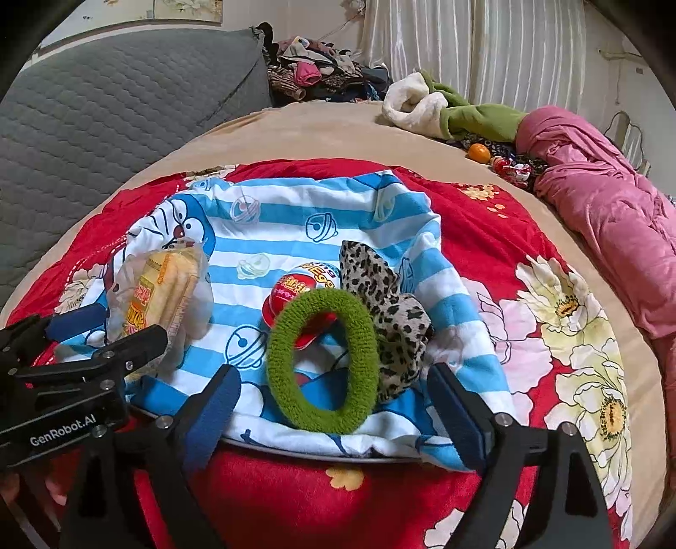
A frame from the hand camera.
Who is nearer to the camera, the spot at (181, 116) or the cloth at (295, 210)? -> The cloth at (295, 210) is closest.
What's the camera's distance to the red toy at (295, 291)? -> About 162 mm.
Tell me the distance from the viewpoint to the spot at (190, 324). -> It's roughly 171 mm from the lens.
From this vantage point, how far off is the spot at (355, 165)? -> The spot at (355, 165) sits about 319 mm away.
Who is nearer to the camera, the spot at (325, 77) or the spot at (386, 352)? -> It's the spot at (386, 352).
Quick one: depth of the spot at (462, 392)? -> Roughly 86 mm from the viewpoint.
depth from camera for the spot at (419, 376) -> Around 155 mm.
